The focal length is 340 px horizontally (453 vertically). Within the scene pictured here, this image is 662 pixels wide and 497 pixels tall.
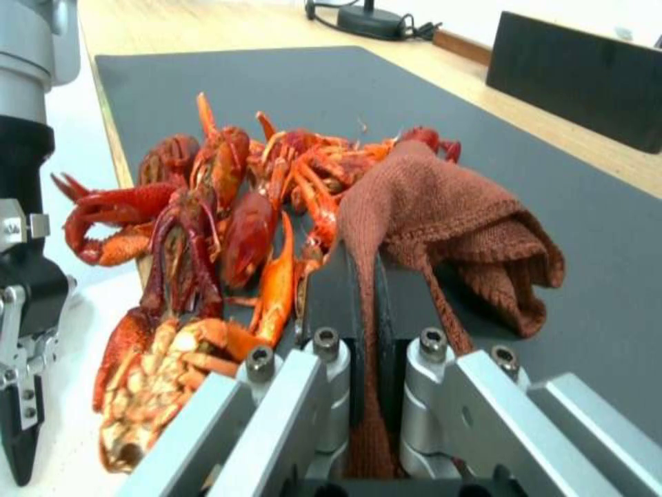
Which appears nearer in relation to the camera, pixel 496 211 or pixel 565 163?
pixel 496 211

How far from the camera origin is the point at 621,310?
7.80 inches

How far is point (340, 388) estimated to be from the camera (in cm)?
8.0

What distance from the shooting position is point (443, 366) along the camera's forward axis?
0.257 ft

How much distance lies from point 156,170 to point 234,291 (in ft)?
0.26

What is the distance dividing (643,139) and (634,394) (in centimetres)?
37.1

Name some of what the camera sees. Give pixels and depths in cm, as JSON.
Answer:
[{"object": "towel", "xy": [441, 220], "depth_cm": 13.9}, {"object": "shrimp", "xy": [249, 231], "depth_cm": 17.3}]

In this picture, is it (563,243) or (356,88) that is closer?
(563,243)

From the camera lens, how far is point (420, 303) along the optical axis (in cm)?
9.4

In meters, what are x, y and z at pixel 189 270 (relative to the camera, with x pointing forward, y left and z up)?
(0.164, 0.068, -0.006)

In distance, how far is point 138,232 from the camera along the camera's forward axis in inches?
7.40

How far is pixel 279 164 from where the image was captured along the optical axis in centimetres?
22.4

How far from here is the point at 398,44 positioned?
26.09 inches

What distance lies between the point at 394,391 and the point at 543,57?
516 millimetres

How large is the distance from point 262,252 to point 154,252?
0.05 meters

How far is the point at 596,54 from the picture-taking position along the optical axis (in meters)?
0.42

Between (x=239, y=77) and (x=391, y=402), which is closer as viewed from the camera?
(x=391, y=402)

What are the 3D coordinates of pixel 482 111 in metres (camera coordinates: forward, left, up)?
(0.428, -0.195, 0.135)
